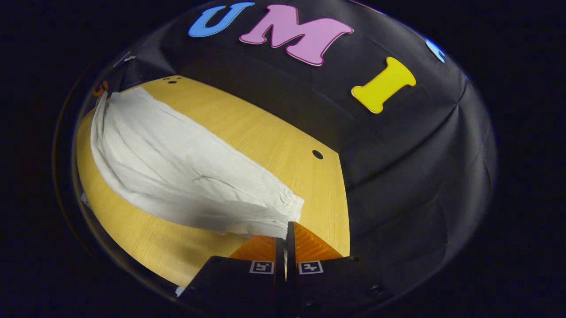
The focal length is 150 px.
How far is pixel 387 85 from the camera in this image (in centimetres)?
35.1

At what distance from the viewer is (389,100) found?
0.40 m

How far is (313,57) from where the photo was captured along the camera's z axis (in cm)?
36.8

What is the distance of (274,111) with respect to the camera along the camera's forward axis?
1.928 feet

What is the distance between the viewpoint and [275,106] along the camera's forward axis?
0.57 metres

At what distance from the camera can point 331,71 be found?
0.41 meters

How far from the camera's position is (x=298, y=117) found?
0.59m
